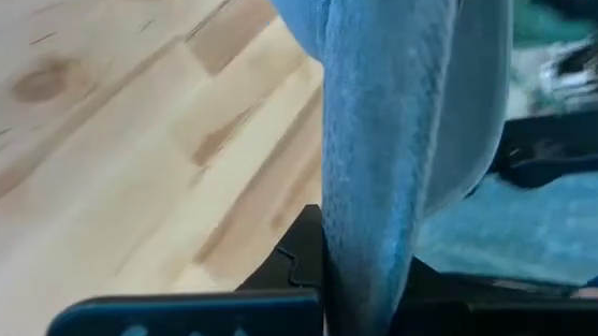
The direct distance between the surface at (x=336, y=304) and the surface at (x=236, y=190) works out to 24.5 centimeters.
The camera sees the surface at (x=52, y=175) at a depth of 21.4 centimeters.
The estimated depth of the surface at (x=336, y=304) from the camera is 7.4 centimeters.
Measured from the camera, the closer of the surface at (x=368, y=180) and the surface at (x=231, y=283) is the surface at (x=368, y=180).
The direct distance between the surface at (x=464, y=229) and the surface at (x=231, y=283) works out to 235.8 centimeters.
